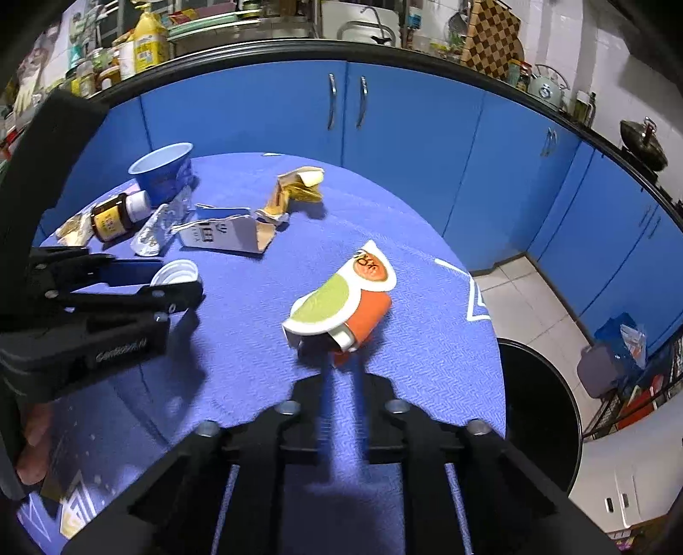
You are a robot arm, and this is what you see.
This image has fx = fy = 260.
Operator: Length of the straight line joining the surface at (348, 410) and the surface at (306, 201), in centimetres?
Robot: about 20.0 cm
Operator: please estimate depth for the surface at (537, 378)
[centimetres]
Robot: about 22.9 cm
Operator: I'm trying to figure out how much farther back the black bin at (542, 410) is than the surface at (348, 410). Any idea, in centimetres?
Robot: about 9.5 cm
Operator: camera to the surface at (546, 212) distance pls
[centimetres]
Robot: about 93.9 cm
Operator: Depth to the surface at (306, 201), please. [centimetres]
Robot: about 25.2 cm
Operator: Report the point-to-point distance between the surface at (553, 212) and the black bin at (542, 410). [centimetres]
Robot: about 118.2 cm
Operator: The surface at (553, 212) vs the surface at (260, 243): is the first one nearer the camera? (yes/no)
Robot: no
